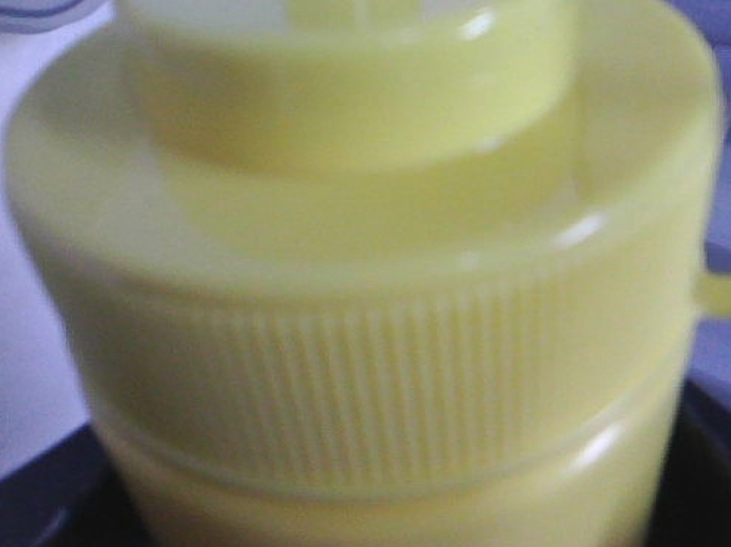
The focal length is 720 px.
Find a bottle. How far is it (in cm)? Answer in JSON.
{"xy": [362, 197], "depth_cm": 5.8}
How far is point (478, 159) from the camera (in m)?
0.063
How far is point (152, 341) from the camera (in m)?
0.056
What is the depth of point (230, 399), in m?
0.056
